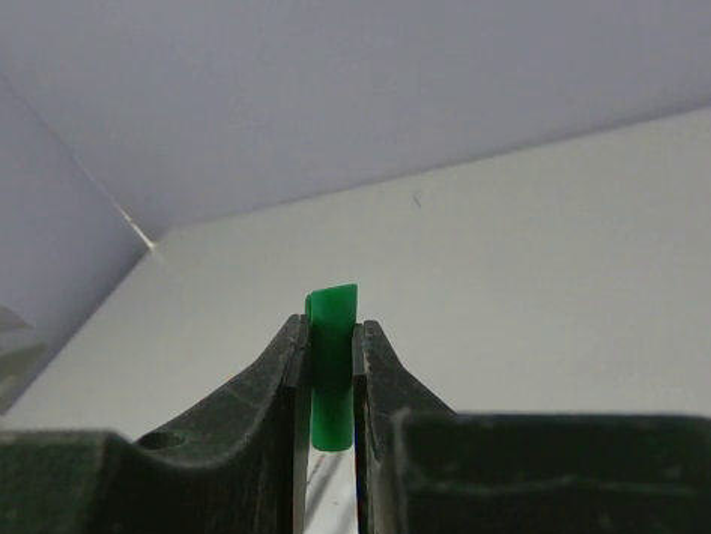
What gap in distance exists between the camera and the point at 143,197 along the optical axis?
923 millimetres

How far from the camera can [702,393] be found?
1.121 feet

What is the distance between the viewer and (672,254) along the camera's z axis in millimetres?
434

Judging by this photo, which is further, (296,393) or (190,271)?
(190,271)

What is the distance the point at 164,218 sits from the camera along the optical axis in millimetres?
943

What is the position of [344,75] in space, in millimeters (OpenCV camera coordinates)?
(-12, -215, 661)

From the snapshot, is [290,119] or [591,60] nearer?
[591,60]

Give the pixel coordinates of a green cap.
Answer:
(329,312)

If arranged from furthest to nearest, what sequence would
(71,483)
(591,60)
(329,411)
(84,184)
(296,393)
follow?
(84,184)
(591,60)
(329,411)
(296,393)
(71,483)

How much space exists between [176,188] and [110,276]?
0.613 feet

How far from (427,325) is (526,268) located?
96mm

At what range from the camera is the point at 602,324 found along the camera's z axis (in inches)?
16.36

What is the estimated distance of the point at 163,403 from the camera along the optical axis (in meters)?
0.589

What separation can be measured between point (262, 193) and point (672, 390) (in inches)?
23.76

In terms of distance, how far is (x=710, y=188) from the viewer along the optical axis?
1.534 feet

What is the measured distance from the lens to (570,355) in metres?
0.407

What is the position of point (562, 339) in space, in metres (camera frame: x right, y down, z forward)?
(0.148, 0.051, 0.420)

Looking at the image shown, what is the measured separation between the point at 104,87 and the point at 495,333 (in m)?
0.627
